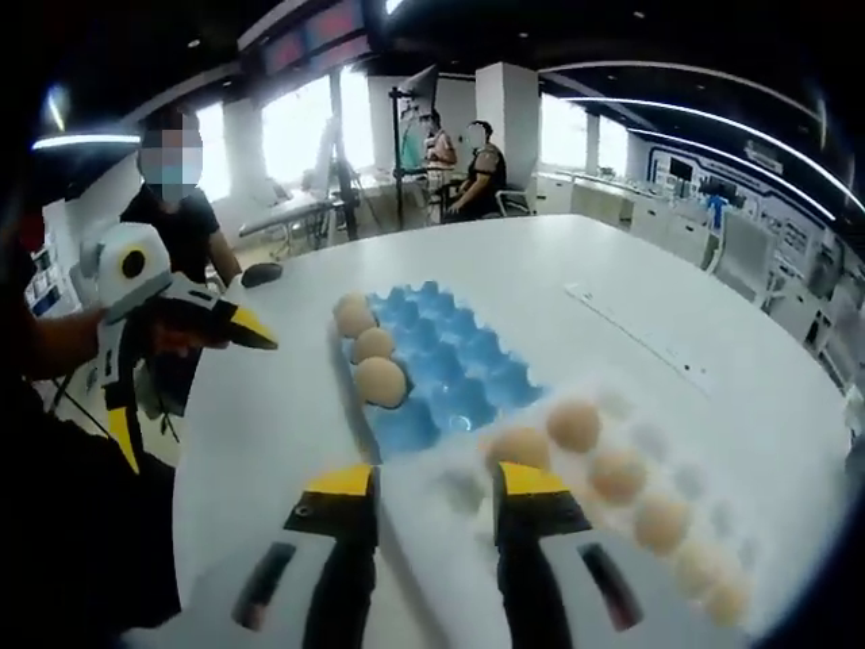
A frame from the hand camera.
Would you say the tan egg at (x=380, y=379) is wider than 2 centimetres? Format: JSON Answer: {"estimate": true}
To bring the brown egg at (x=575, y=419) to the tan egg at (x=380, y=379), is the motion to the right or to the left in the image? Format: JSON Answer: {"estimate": "left"}
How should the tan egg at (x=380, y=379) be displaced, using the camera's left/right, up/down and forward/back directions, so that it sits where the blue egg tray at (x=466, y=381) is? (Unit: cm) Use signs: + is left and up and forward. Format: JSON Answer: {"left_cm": -6.9, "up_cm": -0.5, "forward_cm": 1.9}
